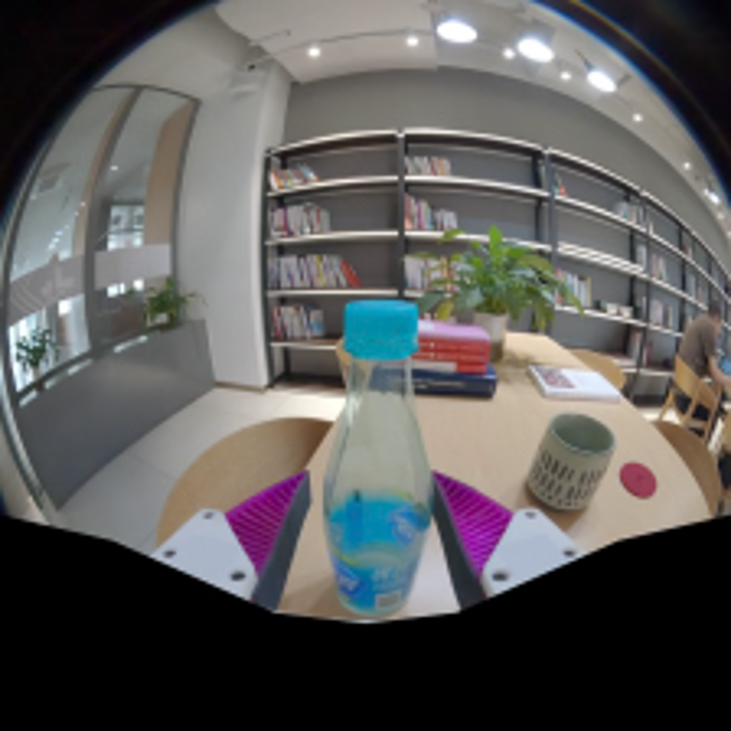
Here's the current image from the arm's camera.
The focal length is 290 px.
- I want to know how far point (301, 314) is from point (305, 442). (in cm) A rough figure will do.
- The 3D distance between point (301, 314) and point (305, 442) comes to 184 centimetres.
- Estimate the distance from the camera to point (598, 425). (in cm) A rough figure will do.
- Looking through the camera, point (598, 425) is about 26 centimetres away.
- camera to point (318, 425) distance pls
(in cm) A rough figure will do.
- Point (318, 425) appears at a camera distance of 53 centimetres.
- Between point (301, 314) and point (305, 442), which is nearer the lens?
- Looking at point (305, 442) and point (301, 314), what sits nearer the lens is point (305, 442).
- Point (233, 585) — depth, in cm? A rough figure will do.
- Judging by eye, point (233, 585) is 6 centimetres from the camera.
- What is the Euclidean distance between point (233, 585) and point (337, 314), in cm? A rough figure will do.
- The 3D distance between point (233, 585) and point (337, 314) comes to 233 centimetres.
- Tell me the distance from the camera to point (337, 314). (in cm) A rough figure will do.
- Seen from the camera, point (337, 314) lies at a depth of 233 centimetres.
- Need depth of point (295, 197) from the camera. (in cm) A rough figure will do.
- Point (295, 197) is at a depth of 206 centimetres.
